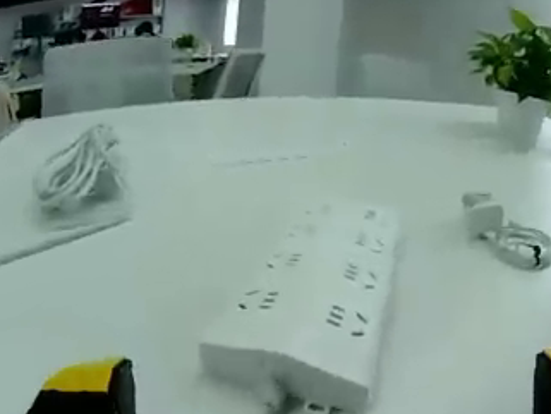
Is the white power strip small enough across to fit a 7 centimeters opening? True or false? false
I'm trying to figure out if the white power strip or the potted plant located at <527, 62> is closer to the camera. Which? Closer: the white power strip
